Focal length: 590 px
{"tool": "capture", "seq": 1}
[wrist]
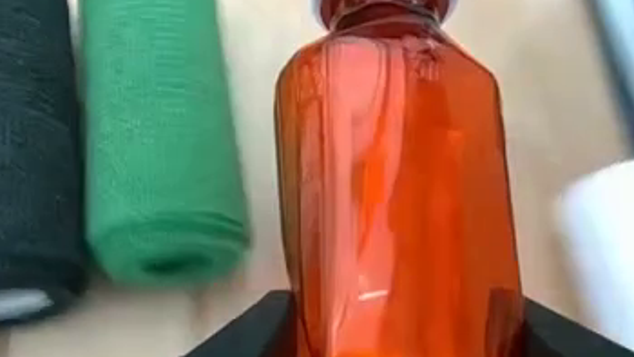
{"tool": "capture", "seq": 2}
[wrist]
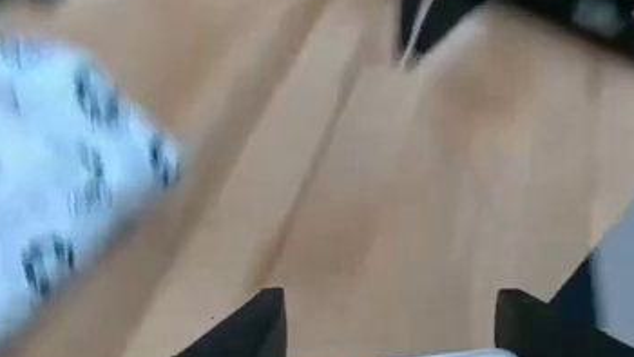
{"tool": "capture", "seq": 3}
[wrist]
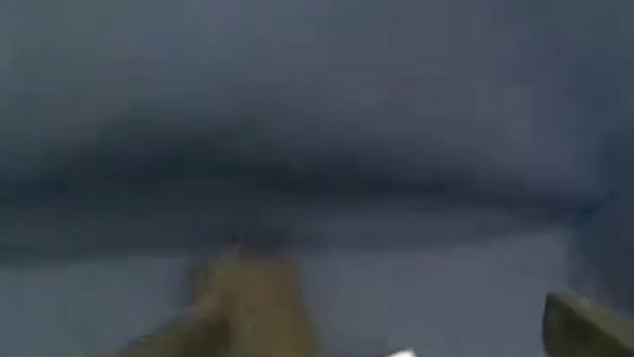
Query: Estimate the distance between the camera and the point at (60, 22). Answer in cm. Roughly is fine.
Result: about 16 centimeters
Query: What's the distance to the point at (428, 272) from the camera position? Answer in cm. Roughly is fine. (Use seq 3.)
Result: about 27 centimeters
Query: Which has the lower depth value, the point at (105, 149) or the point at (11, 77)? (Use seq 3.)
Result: the point at (11, 77)
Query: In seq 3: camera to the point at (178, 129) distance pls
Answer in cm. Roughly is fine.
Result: about 20 centimeters
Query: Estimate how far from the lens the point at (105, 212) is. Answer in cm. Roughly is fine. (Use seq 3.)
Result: about 23 centimeters
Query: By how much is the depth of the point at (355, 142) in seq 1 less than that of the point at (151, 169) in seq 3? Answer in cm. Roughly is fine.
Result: 12 centimeters
